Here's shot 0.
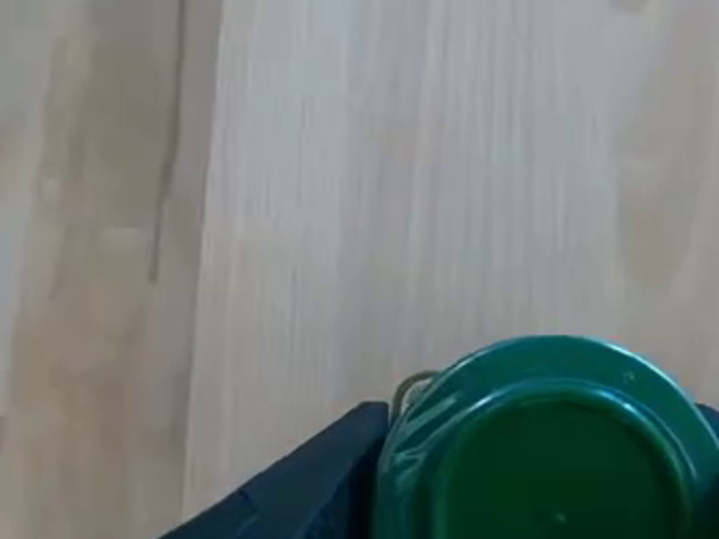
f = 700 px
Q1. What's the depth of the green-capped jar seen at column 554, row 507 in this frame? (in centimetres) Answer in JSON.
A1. {"estimate_cm": 8}

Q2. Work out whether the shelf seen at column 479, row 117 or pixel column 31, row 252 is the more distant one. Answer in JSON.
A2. {"estimate": "pixel column 31, row 252"}

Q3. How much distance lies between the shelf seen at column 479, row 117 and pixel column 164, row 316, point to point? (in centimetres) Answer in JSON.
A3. {"estimate_cm": 13}

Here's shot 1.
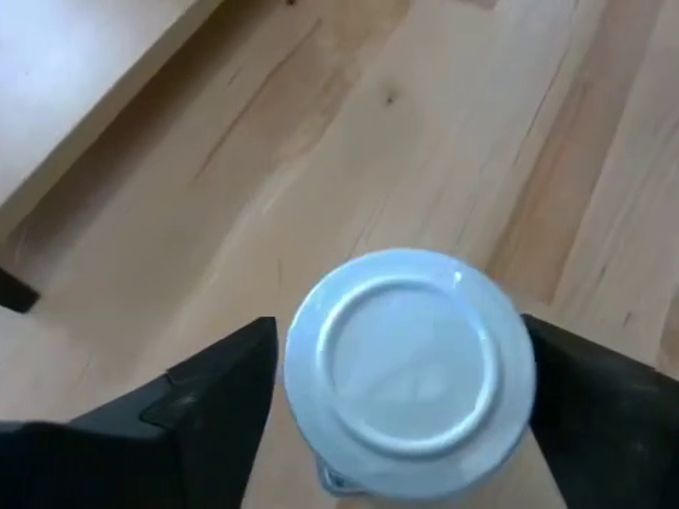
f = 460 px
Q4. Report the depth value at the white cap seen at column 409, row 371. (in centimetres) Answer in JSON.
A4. {"estimate_cm": 8}

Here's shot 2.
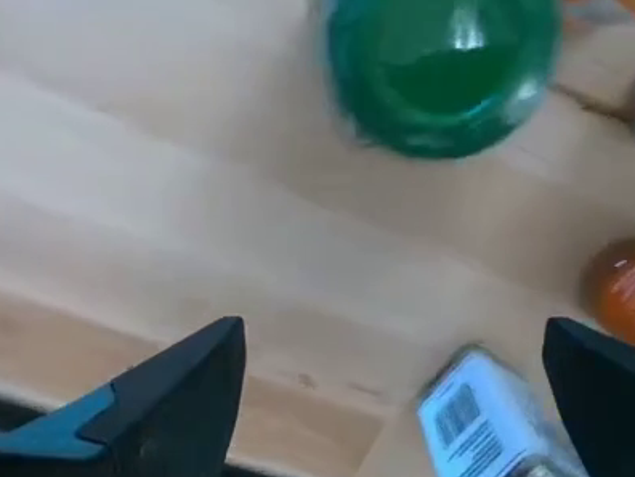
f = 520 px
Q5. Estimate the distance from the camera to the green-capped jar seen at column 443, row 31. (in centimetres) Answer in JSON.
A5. {"estimate_cm": 10}

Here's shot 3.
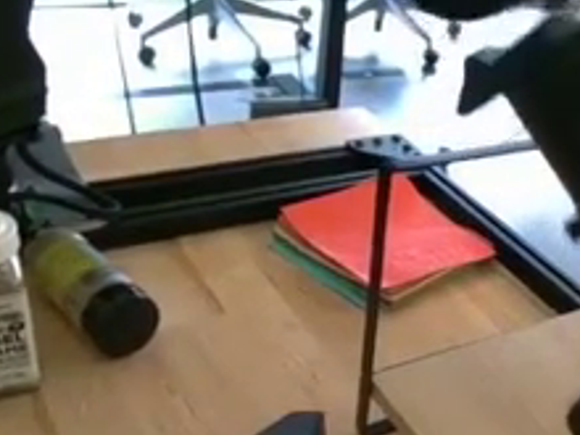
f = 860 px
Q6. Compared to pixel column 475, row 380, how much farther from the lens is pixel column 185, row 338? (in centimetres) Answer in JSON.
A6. {"estimate_cm": 10}

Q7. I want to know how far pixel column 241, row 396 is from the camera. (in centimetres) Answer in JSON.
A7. {"estimate_cm": 54}

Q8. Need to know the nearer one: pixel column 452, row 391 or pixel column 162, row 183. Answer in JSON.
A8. {"estimate": "pixel column 452, row 391"}

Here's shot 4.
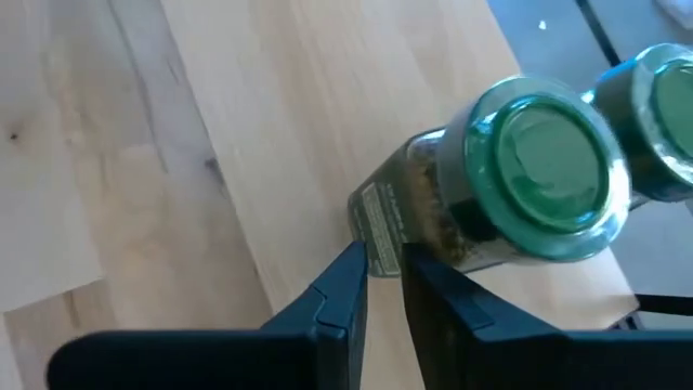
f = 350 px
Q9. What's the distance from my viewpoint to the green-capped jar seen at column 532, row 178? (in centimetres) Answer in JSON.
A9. {"estimate_cm": 9}

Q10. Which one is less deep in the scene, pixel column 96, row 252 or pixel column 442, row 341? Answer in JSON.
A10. {"estimate": "pixel column 442, row 341"}

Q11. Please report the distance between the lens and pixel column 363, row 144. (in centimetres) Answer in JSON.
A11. {"estimate_cm": 19}

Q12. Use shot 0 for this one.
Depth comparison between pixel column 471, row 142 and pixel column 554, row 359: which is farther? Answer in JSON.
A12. {"estimate": "pixel column 471, row 142"}

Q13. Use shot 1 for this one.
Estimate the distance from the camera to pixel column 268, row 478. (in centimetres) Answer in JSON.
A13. {"estimate_cm": 17}

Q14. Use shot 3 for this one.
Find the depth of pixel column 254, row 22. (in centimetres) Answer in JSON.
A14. {"estimate_cm": 335}

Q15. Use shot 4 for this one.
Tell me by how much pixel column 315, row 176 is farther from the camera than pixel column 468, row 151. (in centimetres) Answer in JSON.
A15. {"estimate_cm": 9}

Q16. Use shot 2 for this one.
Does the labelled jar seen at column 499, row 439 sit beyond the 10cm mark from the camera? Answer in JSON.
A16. {"estimate": true}

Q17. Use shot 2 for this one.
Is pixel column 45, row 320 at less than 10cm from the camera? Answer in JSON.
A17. {"estimate": false}

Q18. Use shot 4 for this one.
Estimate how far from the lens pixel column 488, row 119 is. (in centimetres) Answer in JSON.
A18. {"estimate_cm": 9}

